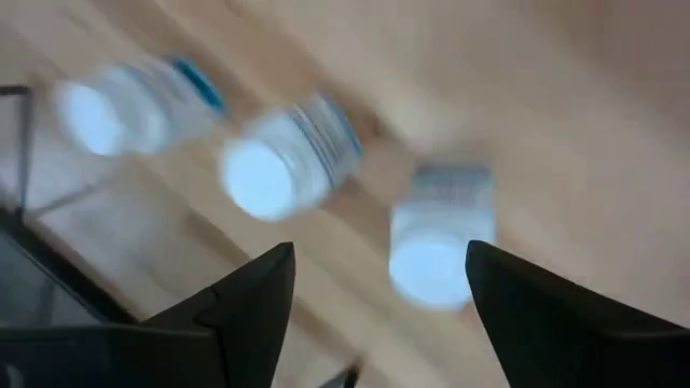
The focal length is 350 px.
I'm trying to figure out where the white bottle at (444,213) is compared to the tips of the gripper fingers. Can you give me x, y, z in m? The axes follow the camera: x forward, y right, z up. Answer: (0.047, 0.033, 0.012)
